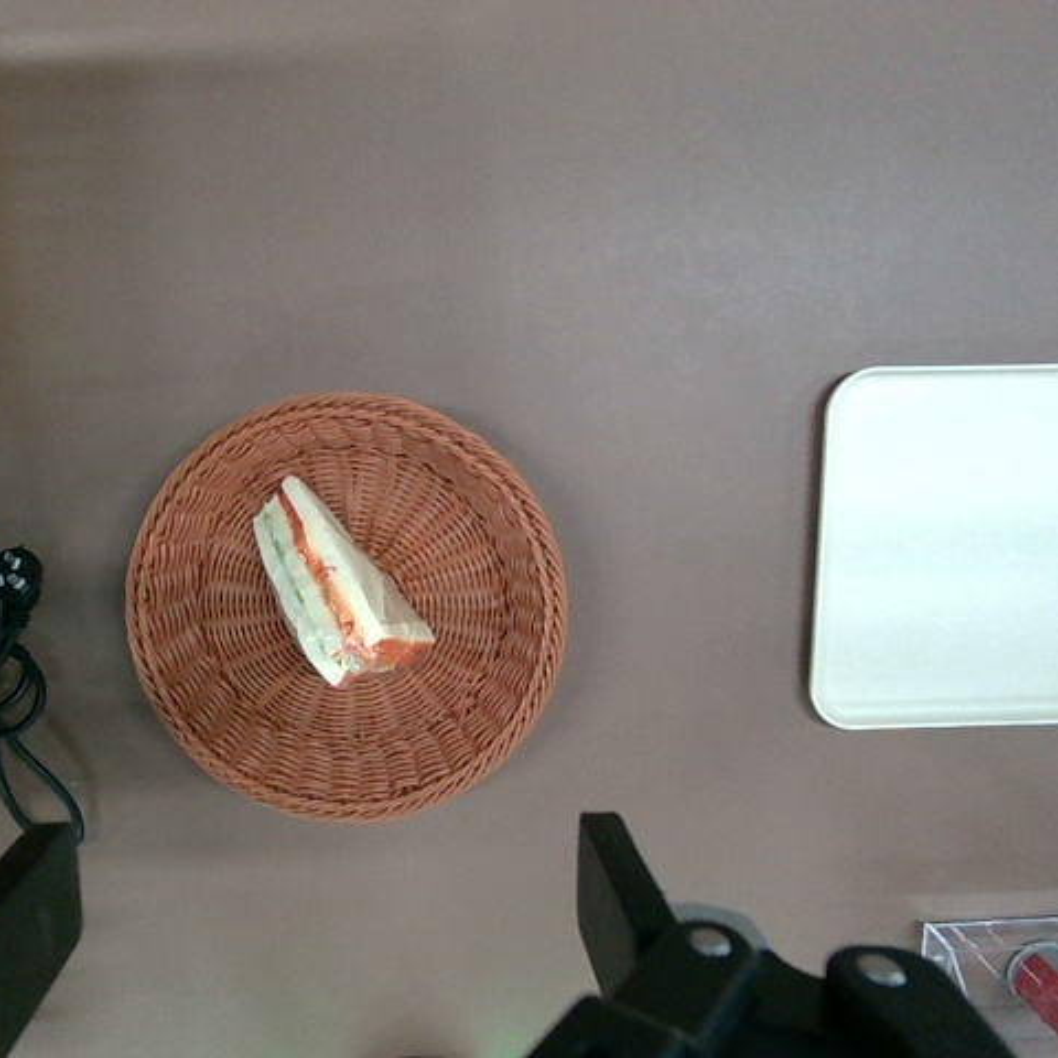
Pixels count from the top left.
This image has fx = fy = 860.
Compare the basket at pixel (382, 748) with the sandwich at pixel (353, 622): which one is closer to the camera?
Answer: sandwich
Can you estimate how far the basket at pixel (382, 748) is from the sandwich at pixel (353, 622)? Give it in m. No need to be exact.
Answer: 0.17
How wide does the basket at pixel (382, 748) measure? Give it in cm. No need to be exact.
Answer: 29
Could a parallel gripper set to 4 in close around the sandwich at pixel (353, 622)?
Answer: yes
